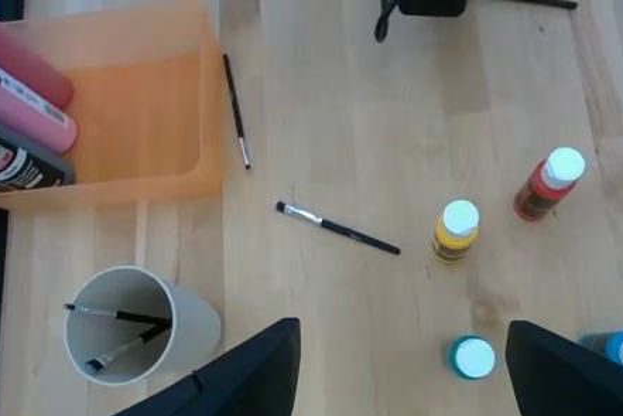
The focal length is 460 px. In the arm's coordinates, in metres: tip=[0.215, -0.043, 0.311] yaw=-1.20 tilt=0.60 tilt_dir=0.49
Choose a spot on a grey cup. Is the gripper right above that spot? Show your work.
Grey cup: pixel (137, 333)
Spot straight below the gripper: (400, 364)
Error right in the picture ≈ -0.216 m
Error up in the picture ≈ 0.024 m
Picture right, in the arm's axes = (cos(yaw), sin(yaw)) = (cos(-1.20), sin(-1.20)) = (0.362, -0.932)
Picture up, in the arm's axes = (-sin(yaw), cos(yaw)) = (0.932, 0.362)
Move = error right · picture right + error up · picture up = -0.216 · (0.362, -0.932) + 0.024 · (0.932, 0.362) = (-0.056, 0.210) m
Goal = tip + move = (0.215, -0.043) + (-0.056, 0.210) = (0.159, 0.167) m
Distance to move = √((-0.056)² + 0.210²) = 0.217 m
Lined up (within 0.02 m)? 0.217 ≥ 0.02, so no
